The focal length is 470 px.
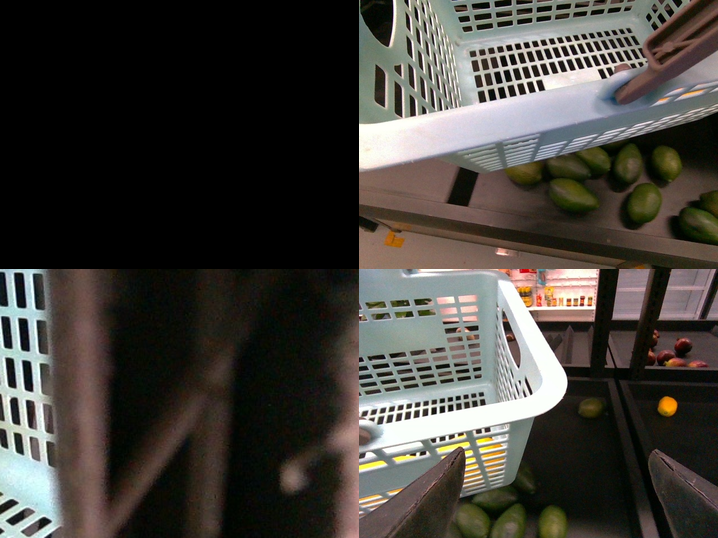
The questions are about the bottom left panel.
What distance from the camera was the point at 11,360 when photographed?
31.8cm

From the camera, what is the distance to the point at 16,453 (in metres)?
0.317

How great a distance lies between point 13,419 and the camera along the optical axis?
308mm

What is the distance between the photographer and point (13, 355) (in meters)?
0.289

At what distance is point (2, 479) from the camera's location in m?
0.323

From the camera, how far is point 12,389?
299 millimetres
